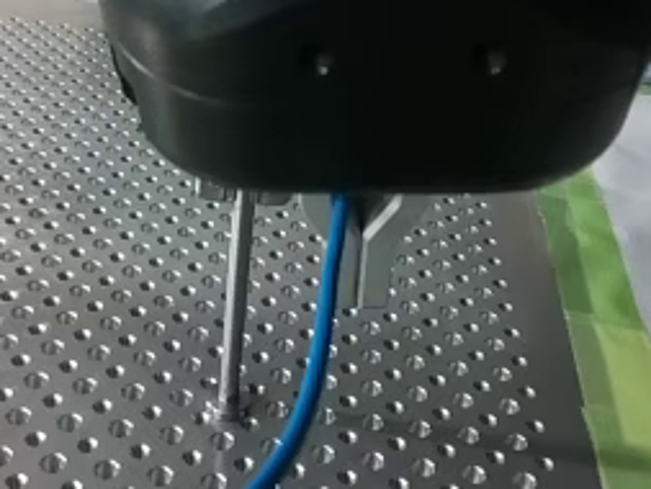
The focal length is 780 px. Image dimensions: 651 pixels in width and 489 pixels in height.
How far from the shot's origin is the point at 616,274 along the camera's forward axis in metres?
0.442

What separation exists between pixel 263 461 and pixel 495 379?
11.7cm

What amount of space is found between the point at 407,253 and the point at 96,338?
0.175 m

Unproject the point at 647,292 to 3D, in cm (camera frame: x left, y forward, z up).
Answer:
(-17.6, 43.5, -2.6)

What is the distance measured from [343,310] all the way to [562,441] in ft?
0.381

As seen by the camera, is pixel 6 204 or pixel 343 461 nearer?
pixel 343 461

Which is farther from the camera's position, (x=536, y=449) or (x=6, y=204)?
(x=6, y=204)

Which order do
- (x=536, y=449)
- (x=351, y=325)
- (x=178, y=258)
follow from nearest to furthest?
(x=536, y=449), (x=351, y=325), (x=178, y=258)

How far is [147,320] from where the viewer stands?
35.9 cm

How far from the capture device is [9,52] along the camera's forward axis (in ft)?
1.921

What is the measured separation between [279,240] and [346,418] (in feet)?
0.426

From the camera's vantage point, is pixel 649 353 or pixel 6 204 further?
pixel 6 204

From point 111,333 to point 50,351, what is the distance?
0.027 metres

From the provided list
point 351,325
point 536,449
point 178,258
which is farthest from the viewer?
point 178,258

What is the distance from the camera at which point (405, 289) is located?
1.325ft

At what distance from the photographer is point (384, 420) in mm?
326

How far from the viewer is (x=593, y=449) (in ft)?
1.081

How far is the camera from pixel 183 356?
0.343 m

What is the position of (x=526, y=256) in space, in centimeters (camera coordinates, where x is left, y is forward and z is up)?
(-11.3, 44.5, -0.7)

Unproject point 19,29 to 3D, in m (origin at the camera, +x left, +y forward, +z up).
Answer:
(0.245, 0.622, 0.172)

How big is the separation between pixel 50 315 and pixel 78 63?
0.957ft

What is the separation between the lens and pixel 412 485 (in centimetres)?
30.1

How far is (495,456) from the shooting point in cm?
32.2
